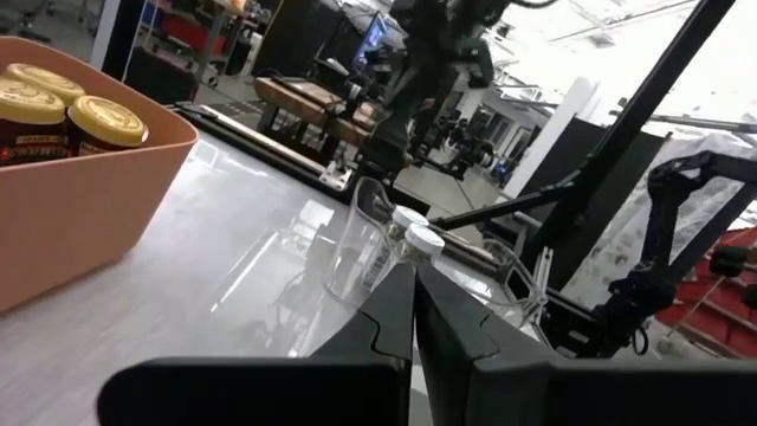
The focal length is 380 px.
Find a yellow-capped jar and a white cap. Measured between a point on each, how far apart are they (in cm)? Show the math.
Yellow-capped jar: at (107, 129), depth: about 28.0 cm
White cap: at (421, 237), depth: about 40.5 cm
Offset in the image plane: about 25.9 cm
Depth offset = 40.5 - 28.0 = 12.5 cm
Distance = sqrt(offset in the image plane^2 + depth offset^2) = sqrt(25.9^2 + 12.5^2) = 28.8 cm
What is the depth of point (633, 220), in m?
2.53
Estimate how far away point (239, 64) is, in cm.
511.3
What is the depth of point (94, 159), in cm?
21.1
